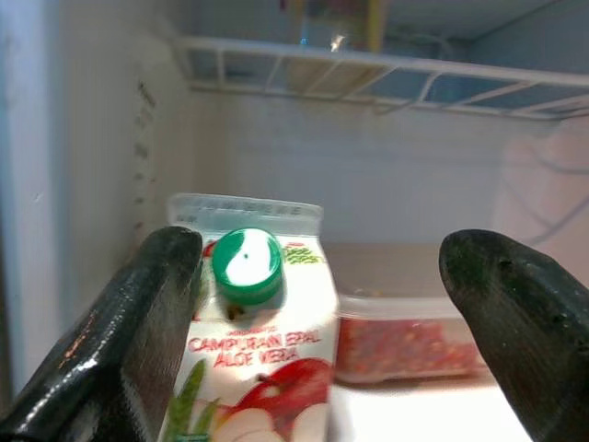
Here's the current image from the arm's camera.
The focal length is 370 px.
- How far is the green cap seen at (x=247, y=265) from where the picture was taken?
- 12.6 centimetres
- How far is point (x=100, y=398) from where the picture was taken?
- 5.5 centimetres
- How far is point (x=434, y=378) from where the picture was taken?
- 21.3 centimetres
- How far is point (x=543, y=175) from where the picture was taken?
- 33.0 centimetres
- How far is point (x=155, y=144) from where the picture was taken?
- 18.3 centimetres
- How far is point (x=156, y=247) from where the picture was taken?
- 8.0 centimetres
